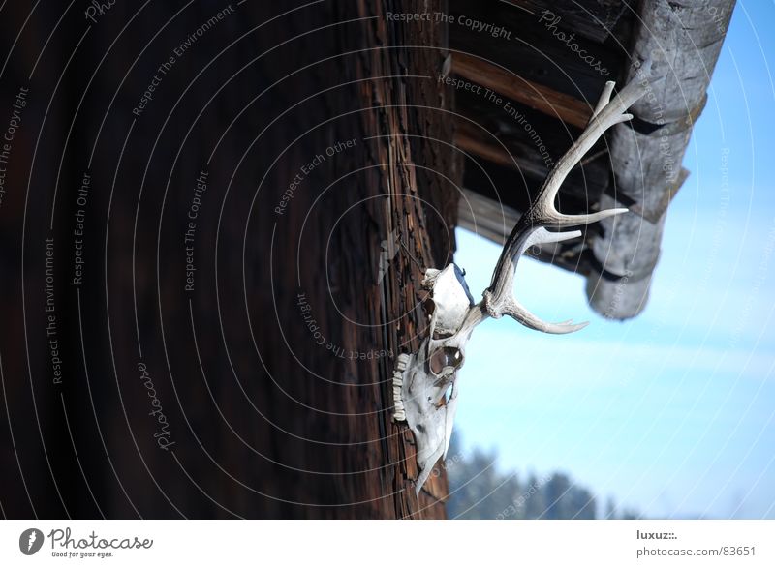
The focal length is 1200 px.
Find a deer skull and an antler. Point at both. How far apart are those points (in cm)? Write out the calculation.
Deer skull: at (463, 313), depth ≈ 221.4 cm
Antler: at (552, 216), depth ≈ 223.5 cm
Offset across the image ≈ 24.8 cm
Depth offset = 223.5 − 221.4 = 2.1 cm
Total distance = √(offset across the image² + depth offset²) = √(24.8² + 2.1²) = 24.9 cm
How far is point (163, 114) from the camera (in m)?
1.559
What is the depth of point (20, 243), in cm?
141.6
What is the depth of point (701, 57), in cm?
256.9
